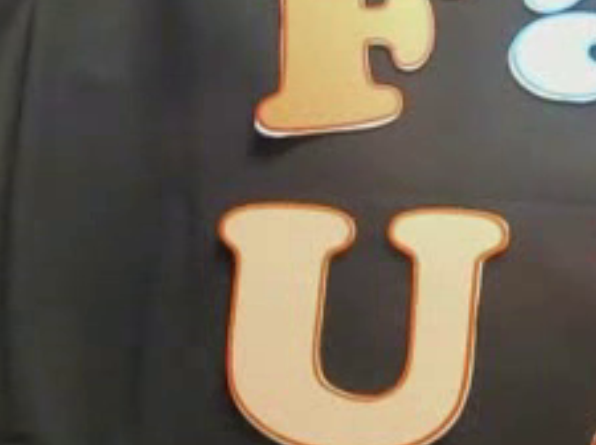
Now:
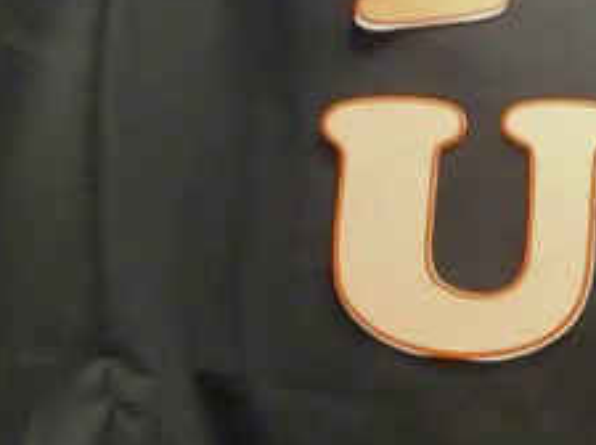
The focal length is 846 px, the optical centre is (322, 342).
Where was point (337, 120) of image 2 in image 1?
[234, 225]
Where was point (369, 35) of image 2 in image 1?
[268, 141]
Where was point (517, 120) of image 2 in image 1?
[404, 228]
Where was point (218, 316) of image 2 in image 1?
[117, 405]
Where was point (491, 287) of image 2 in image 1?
[375, 390]
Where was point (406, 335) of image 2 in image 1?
[294, 434]
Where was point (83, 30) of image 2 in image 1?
out of view
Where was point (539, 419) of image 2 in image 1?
out of view
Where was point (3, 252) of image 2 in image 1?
out of view
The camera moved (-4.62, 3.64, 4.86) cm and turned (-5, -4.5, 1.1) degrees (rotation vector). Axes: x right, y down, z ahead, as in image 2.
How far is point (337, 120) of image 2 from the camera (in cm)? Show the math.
Same point in image 1: (234, 225)
Lens distortion: too large to triangulate
Depth ~ 90.1 cm
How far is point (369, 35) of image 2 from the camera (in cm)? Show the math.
Same point in image 1: (268, 141)
Lens distortion: too large to triangulate
Depth ~ 89.4 cm
